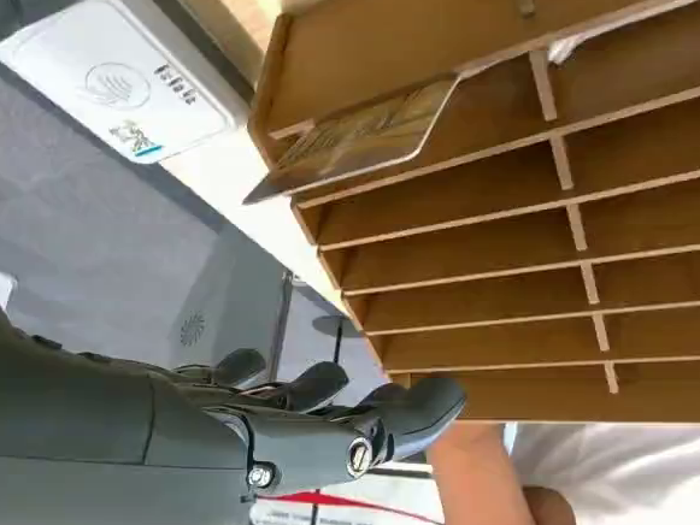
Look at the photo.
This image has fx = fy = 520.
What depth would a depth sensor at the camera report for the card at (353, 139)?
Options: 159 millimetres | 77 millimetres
159 millimetres

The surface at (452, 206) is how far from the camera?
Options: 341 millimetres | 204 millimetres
204 millimetres

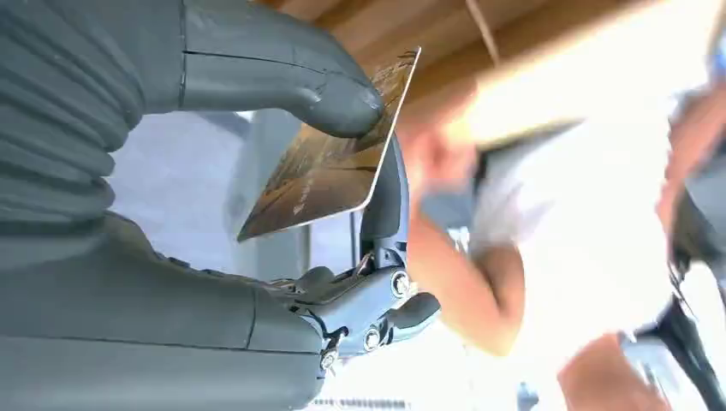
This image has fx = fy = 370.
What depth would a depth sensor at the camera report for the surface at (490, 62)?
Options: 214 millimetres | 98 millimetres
214 millimetres

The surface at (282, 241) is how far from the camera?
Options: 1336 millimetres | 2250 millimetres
1336 millimetres

